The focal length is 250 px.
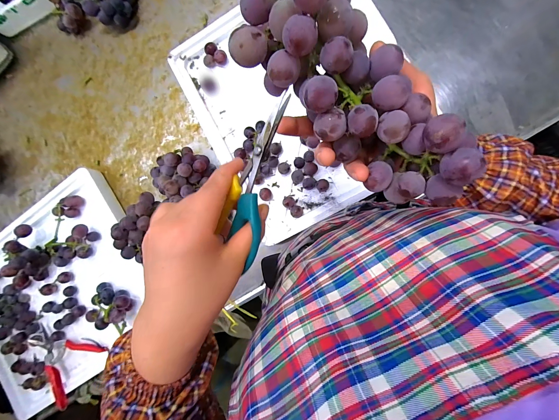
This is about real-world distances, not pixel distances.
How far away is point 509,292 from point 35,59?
925 mm

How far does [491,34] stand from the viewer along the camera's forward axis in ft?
1.439

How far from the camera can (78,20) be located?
0.539 m

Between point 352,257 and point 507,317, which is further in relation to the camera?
point 352,257

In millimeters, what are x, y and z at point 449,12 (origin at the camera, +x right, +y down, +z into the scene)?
(310, -359, 451)

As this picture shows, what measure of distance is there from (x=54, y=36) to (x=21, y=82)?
132 millimetres

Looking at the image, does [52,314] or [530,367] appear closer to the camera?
[530,367]

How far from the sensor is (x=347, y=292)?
0.211 m

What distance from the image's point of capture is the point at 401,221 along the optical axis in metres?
0.237

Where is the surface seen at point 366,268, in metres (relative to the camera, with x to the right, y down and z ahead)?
(0.074, 0.050, 0.212)

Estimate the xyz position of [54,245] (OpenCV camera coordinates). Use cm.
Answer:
(-46.9, 7.5, 51.7)

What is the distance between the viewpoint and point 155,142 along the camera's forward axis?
55.0cm

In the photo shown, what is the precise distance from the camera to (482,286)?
0.154 meters

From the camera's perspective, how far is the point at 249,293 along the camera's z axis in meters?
0.521

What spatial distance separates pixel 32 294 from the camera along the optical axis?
23.01 inches

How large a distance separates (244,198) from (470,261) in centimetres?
16.6

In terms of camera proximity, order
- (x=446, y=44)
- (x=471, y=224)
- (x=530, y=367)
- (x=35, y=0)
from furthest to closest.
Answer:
(x=35, y=0)
(x=446, y=44)
(x=471, y=224)
(x=530, y=367)

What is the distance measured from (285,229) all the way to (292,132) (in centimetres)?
26.6

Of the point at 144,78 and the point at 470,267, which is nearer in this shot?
the point at 470,267

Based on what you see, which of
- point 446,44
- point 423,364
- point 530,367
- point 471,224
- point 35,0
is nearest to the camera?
point 530,367

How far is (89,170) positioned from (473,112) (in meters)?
0.762

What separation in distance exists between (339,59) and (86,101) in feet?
2.085

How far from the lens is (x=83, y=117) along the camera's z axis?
559 mm
